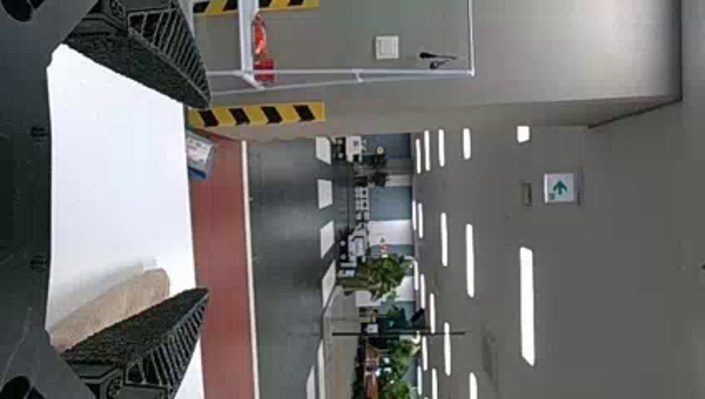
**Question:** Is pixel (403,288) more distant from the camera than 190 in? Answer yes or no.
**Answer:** yes

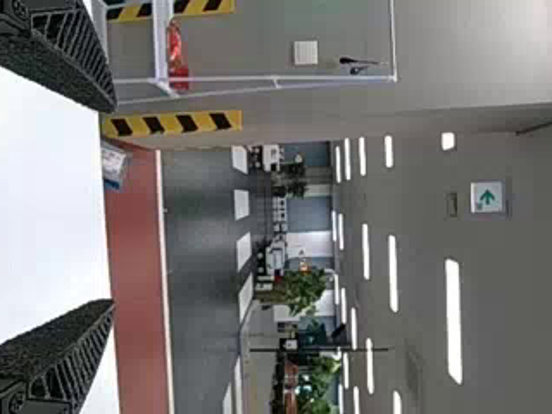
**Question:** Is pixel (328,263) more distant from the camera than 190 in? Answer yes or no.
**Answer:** yes

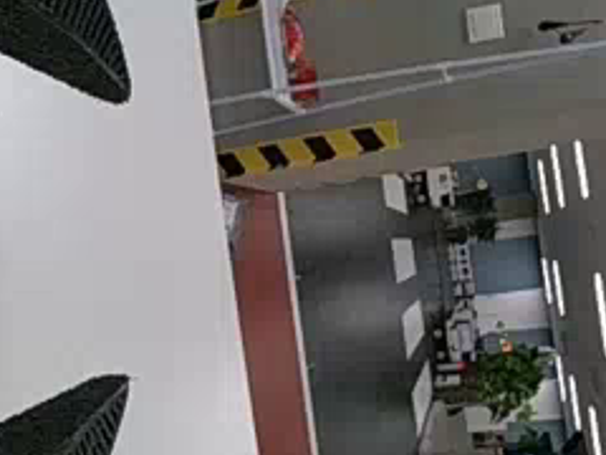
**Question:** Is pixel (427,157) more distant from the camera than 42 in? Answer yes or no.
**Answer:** yes

